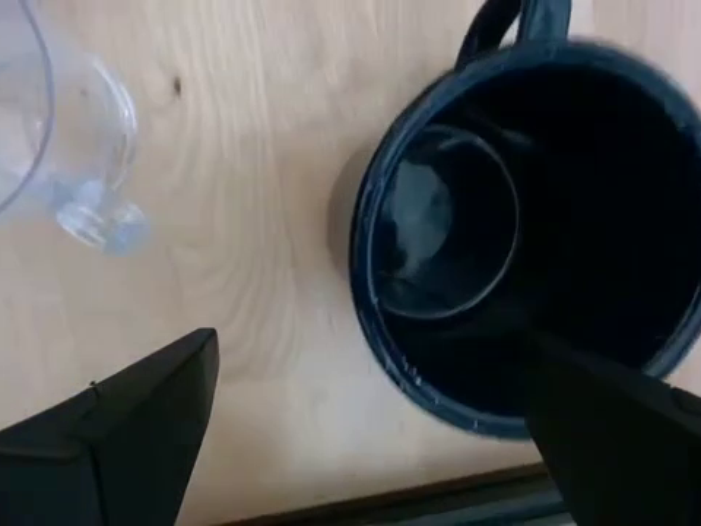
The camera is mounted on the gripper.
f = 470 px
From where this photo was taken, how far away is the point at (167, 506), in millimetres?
77 mm
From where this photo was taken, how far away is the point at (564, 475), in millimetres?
88 mm
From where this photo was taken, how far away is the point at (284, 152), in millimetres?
188 mm
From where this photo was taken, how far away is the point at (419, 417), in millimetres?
215 mm
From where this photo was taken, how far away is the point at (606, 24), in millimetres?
205 mm
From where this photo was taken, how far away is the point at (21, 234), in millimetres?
173 mm
